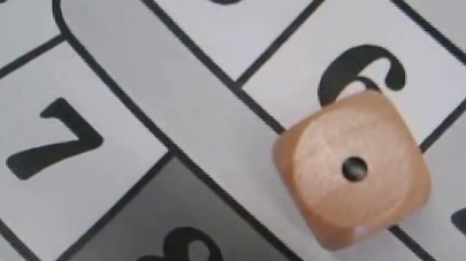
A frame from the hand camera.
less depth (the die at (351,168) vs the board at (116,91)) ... The die
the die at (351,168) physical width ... 2.8cm
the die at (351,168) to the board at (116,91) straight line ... 7.2cm
